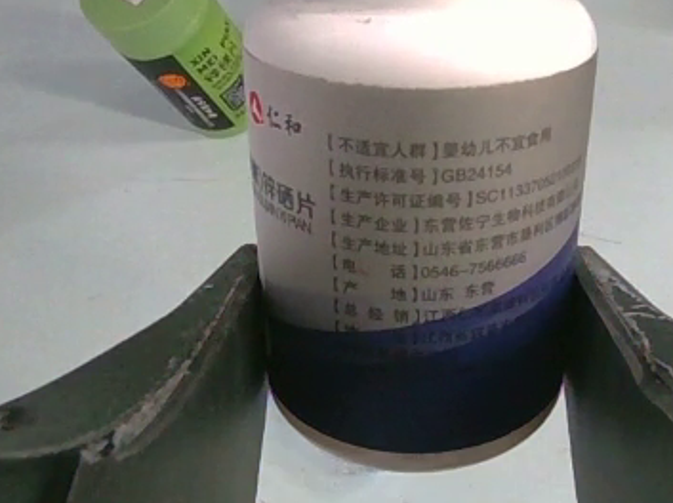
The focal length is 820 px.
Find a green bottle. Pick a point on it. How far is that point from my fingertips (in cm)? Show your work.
Where the fingertips would meet: pixel (427, 268), depth ≈ 14.9 cm
Green bottle: pixel (153, 10), depth ≈ 34.7 cm
Forward = object depth - fingertip depth = 34.7 - 14.9 = 19.8 cm
Right of the fingertips ≈ -11.8 cm
Down from the fingertips ≈ -8.4 cm
Straight-line distance = sqrt(forward^2 + right^2 + down^2) = sqrt(19.8^2 + (-11.8)^2 + (-8.4)^2) = 24.5 cm
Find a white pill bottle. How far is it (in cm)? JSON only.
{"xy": [422, 52], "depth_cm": 9.6}
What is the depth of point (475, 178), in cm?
10.2
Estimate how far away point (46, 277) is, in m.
0.422
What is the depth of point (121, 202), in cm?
43.3
